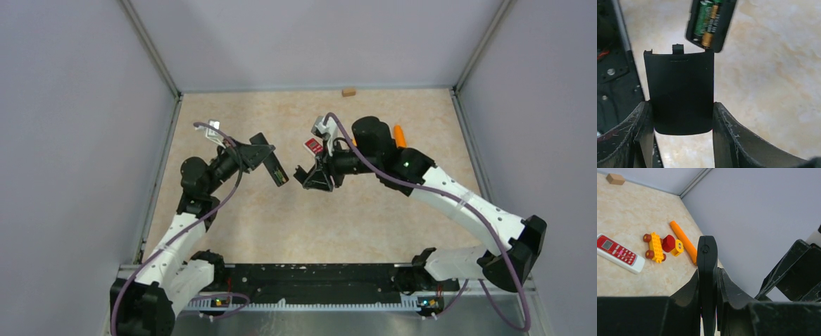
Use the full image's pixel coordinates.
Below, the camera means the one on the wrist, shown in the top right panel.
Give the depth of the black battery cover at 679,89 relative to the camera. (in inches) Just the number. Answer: 5.3
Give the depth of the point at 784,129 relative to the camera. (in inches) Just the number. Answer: 15.4
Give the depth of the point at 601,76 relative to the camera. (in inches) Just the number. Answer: 18.9
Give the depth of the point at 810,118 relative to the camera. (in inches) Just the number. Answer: 15.2
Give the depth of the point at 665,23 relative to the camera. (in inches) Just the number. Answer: 19.0
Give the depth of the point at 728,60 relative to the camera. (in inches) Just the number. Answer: 17.2
